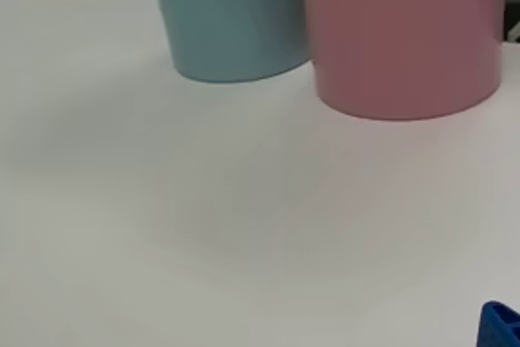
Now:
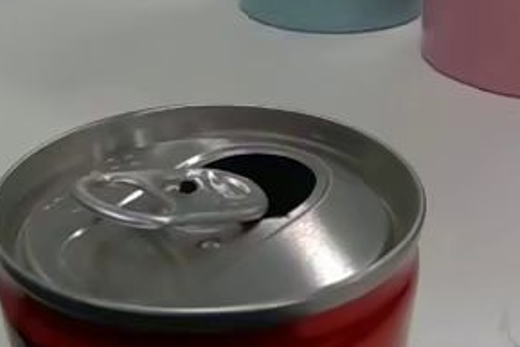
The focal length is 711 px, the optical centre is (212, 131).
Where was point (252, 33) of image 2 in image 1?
[183, 90]
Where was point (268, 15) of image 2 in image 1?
[194, 72]
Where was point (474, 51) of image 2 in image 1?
[347, 89]
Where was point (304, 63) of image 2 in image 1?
[223, 114]
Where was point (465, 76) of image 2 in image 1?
[345, 108]
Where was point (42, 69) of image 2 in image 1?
[16, 151]
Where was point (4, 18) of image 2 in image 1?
out of view
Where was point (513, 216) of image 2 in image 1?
[365, 225]
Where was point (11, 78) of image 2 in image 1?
out of view
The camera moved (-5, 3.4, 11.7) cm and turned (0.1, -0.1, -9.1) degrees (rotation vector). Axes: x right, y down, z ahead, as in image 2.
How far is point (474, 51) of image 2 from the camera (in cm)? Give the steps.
Match in image 1: (347, 89)
Lens distortion: small
With the camera's turn undone = (347, 89) rotated by (-0.1, 0.1, 9.1) degrees = (353, 112)
Disparity in x = 353 - 474 = -121 px
Pixels from centre = 353 - 212 = 141 px
Depth = (focal length * move right - pixels from centre * move ahead) / disparity = (711 * (-5) - 141 * 11.7) / (-121) = (-3555 - 1649.7) / (-121) = -5204.7 / (-121) = 43.0 cm
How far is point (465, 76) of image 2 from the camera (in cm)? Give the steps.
Match in image 1: (345, 108)
Lens distortion: small
With the camera's turn undone = (345, 108) rotated by (-0.1, 0.1, 9.1) degrees = (348, 131)
Disparity in x = 348 - 465 = -117 px
Pixels from centre = 348 - 212 = 136 px
Depth = (focal length * move right - pixels from centre * move ahead) / disparity = (711 * (-5) - 136 * 11.7) / (-117) = (-3555 - 1591.2) / (-117) = -5146.2 / (-117) = 44.0 cm
